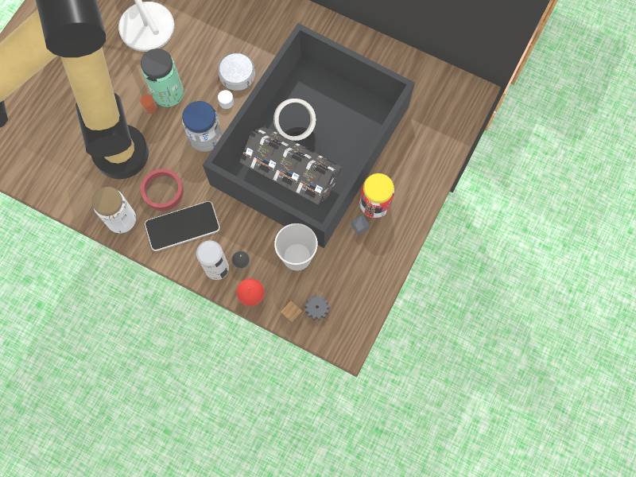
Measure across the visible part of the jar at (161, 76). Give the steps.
Actual size ≈ 7.0 cm
Opposite edges: (147, 83), (176, 71)
Size in the image = √((176 - 147)² + (83 - 71)²) = 31 px
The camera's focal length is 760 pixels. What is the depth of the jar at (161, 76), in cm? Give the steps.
Depth = focal length × actual size / size in the image = 760 × 7.0 / 31 = 171.6 cm
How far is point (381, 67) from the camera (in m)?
1.68
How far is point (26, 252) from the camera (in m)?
2.42
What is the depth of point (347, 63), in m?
1.73
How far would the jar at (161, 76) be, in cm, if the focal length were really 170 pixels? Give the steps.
Depth = focal length × actual size / size in the image = 170 × 7.0 / 31 = 38.4 cm
